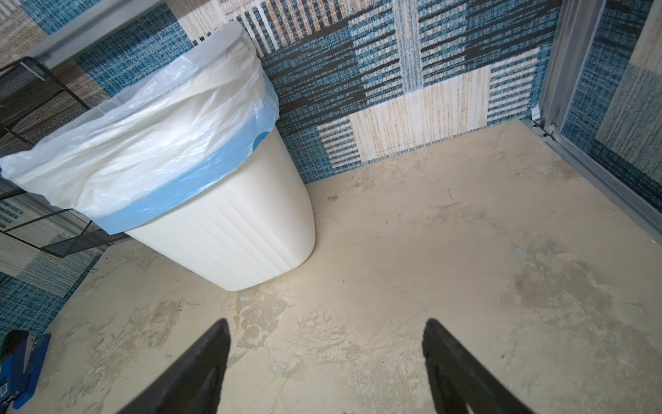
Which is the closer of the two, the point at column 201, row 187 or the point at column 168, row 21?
The point at column 201, row 187.

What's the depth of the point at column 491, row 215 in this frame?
33.6 cm.

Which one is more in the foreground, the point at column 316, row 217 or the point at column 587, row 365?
The point at column 587, row 365.

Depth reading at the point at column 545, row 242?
28.9 cm.

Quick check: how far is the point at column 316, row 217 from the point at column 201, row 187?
25.2 cm.

